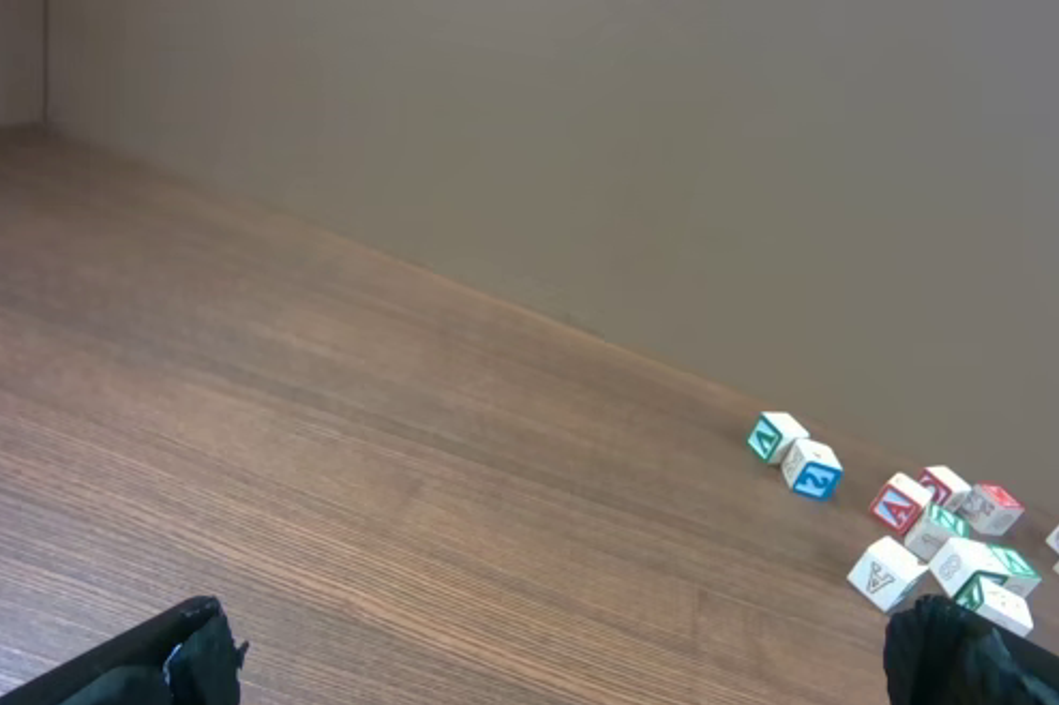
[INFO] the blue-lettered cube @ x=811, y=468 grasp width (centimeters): 4
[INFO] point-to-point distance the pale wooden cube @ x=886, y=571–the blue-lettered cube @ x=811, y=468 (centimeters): 10
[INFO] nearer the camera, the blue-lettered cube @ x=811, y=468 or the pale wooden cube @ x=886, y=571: pale wooden cube
